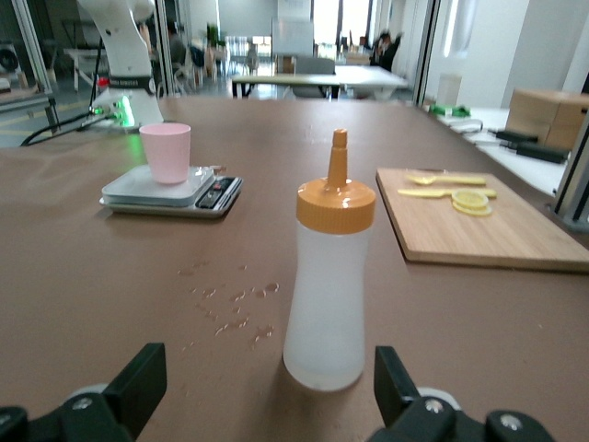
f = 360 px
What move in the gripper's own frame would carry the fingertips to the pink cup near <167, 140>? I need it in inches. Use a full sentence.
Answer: The hand-frame displacement from the fingertips to the pink cup near <167, 140> is 7.0 inches to the left, 5.5 inches up and 15.1 inches forward.
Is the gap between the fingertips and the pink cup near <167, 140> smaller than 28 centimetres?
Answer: No.
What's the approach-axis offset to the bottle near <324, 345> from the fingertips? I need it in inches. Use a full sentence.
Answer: The along-axis distance from the fingertips to the bottle near <324, 345> works out to 3.9 inches.
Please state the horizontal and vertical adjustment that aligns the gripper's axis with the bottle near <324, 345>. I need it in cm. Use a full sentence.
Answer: Aligning the claw with the bottle near <324, 345> in the end effector's frame takes 3.2 centimetres to the right and 4.4 centimetres down.
